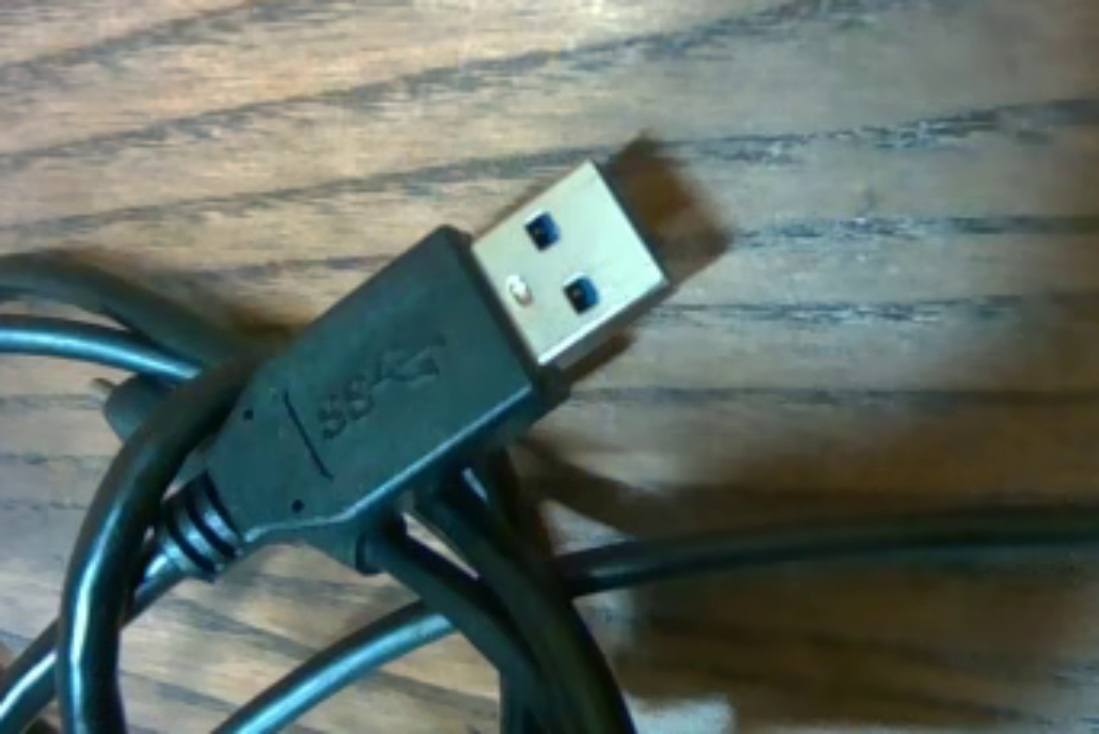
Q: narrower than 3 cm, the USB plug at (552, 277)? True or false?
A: True.
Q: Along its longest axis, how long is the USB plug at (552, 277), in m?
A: 0.049 m.
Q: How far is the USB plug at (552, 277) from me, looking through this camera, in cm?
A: 8.3 cm.
